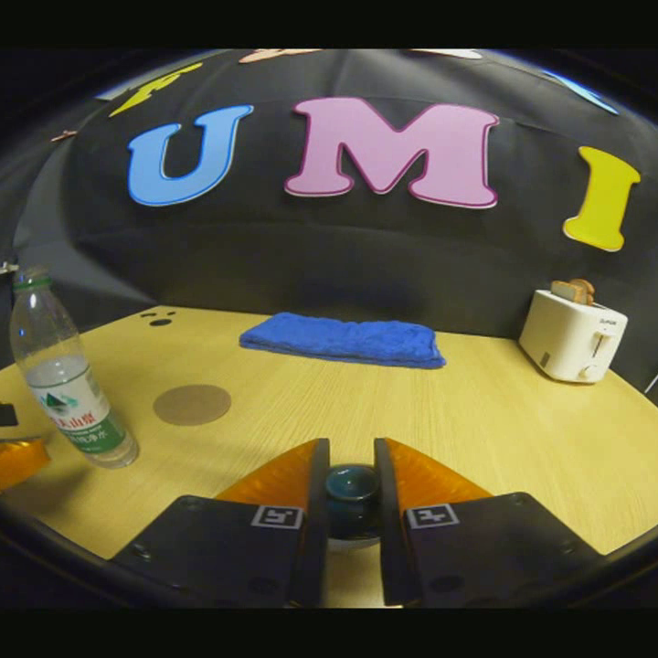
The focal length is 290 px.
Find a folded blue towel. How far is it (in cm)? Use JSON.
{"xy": [344, 339], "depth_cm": 54.6}
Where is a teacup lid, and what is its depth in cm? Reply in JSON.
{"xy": [351, 488], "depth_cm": 10.5}
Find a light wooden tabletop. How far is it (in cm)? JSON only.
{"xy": [495, 411], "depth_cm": 36.7}
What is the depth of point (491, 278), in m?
0.565
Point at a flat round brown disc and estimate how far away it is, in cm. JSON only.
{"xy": [193, 404], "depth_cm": 32.8}
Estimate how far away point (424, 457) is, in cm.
11.8
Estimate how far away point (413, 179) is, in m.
0.465
